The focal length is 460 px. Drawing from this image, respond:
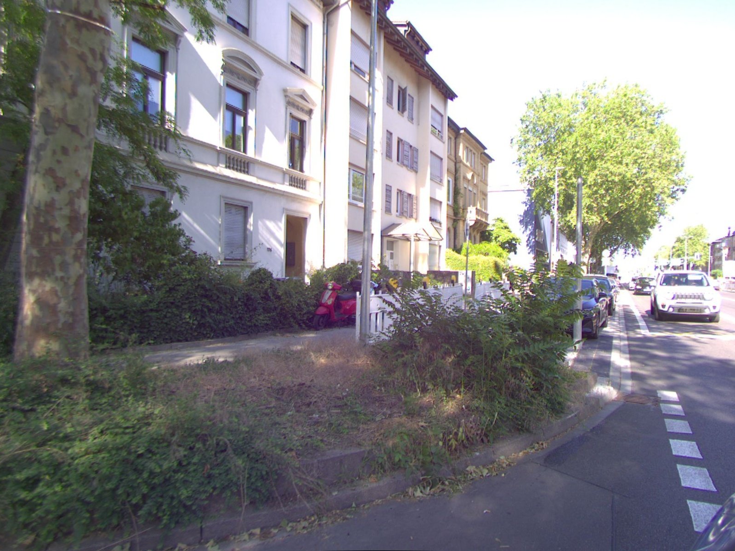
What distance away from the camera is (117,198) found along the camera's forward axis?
849cm

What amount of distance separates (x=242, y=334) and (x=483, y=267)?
21769 millimetres

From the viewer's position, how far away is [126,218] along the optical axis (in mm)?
8434

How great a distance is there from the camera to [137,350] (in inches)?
309

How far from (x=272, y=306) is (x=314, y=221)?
362 inches

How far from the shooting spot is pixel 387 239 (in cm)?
2435

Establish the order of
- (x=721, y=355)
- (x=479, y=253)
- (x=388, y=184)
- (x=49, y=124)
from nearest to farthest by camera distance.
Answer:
(x=49, y=124)
(x=721, y=355)
(x=388, y=184)
(x=479, y=253)

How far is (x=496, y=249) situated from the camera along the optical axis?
3416 centimetres

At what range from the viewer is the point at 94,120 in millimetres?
3540

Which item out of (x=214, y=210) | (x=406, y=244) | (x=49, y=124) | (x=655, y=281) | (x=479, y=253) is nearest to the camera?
(x=49, y=124)

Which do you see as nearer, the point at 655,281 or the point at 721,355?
the point at 721,355

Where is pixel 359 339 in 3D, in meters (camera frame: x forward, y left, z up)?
(8.03, 0.14, -1.07)

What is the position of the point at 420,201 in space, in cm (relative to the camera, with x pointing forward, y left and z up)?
(2767, -321, 432)

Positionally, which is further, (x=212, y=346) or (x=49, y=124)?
(x=212, y=346)

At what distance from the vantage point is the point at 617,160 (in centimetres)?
3842

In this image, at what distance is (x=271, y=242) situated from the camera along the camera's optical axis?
1669 centimetres

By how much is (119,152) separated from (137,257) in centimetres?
228

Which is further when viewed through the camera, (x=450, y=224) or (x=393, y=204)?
(x=450, y=224)

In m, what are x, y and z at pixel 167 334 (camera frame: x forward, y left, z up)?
(8.25, 3.56, -1.01)

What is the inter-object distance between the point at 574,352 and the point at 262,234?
11.1m

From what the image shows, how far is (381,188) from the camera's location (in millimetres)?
21974

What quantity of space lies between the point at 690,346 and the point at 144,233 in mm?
11354

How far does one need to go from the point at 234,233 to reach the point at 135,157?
17.7ft
